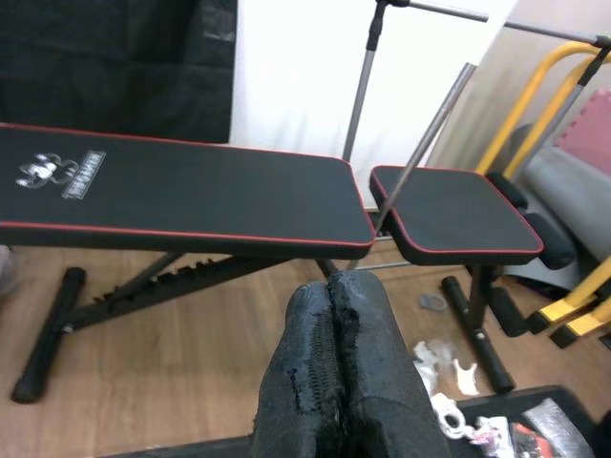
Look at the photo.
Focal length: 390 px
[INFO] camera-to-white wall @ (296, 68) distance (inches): 37.9
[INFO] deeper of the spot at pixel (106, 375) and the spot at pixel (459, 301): spot at pixel (459, 301)
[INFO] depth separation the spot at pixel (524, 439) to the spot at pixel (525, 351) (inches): 8.8
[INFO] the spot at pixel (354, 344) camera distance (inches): 2.8
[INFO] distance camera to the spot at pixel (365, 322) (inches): 3.0
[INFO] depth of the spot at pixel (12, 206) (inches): 20.2
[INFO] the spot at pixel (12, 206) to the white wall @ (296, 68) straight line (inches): 27.0
